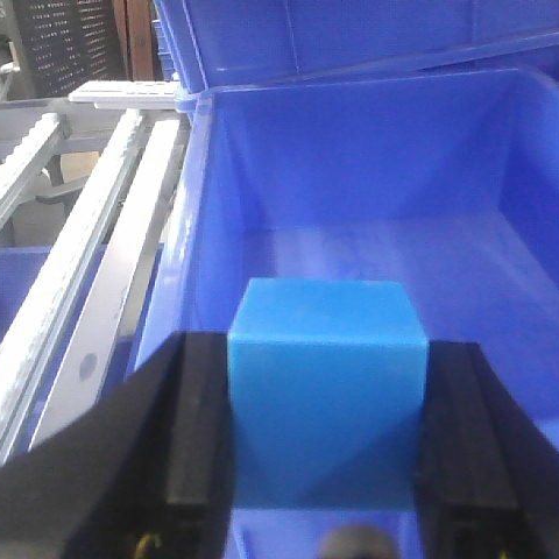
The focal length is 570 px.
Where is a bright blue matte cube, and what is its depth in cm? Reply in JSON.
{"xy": [330, 349], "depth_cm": 9.7}
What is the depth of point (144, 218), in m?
0.66
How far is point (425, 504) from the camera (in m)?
0.09
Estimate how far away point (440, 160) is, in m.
0.63
